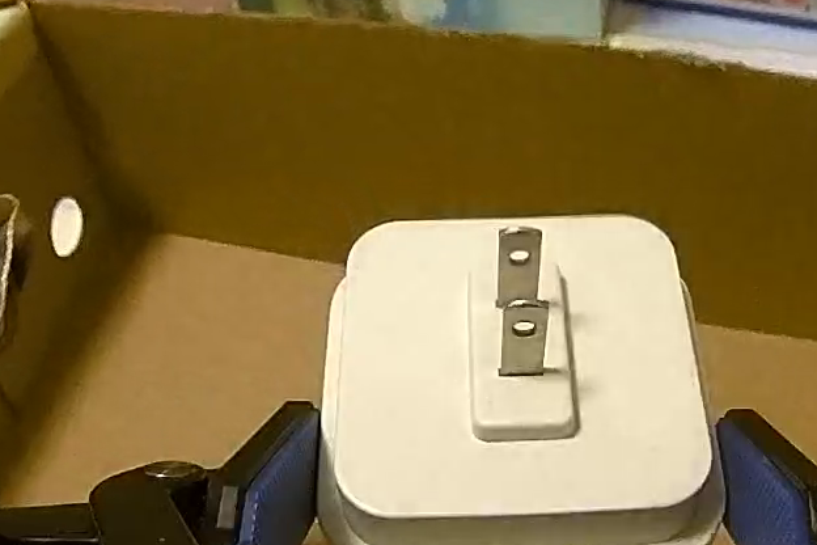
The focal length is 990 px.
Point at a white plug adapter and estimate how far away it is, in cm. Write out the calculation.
Pixel: (511, 412)
Edge pixels: (323, 416), (706, 403)
Span in pixels = √((706 − 323)² + (416 − 403)²) = 383 px
Physical span ≈ 5.1 cm
Depth = focal length × physical span / span in pixels = 990 × 5.1 / 383 = 13.2 cm
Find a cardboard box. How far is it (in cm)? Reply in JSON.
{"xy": [228, 152], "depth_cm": 37.8}
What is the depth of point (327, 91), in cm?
34.2
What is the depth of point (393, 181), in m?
0.37
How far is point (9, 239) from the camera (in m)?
0.19
